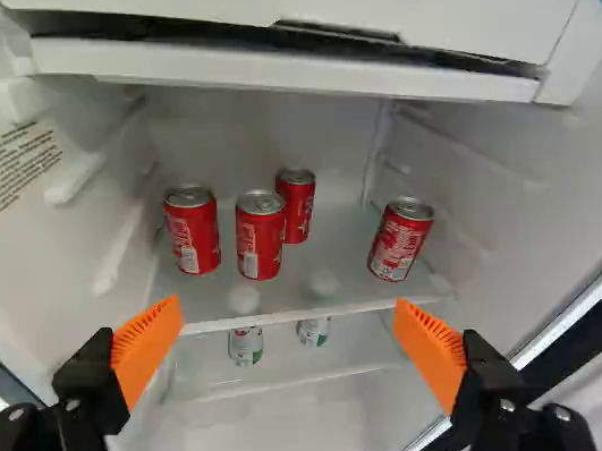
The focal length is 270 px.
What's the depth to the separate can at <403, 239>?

about 32.7cm

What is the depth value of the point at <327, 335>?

about 45.2cm

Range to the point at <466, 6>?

about 16.9cm

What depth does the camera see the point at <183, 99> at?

about 39.4cm

